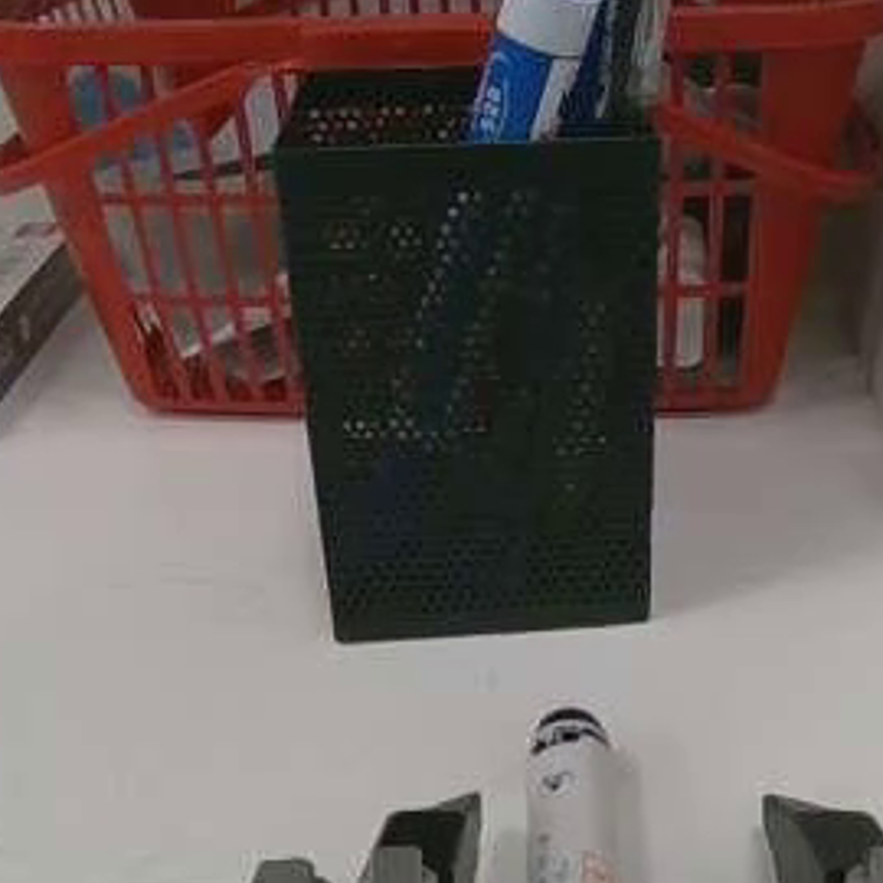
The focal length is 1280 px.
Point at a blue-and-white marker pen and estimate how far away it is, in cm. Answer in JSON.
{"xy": [547, 11], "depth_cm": 21.8}
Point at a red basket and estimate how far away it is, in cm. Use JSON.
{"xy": [145, 60], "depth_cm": 30.8}
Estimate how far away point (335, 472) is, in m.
0.265
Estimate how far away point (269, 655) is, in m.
0.285
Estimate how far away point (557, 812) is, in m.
0.221
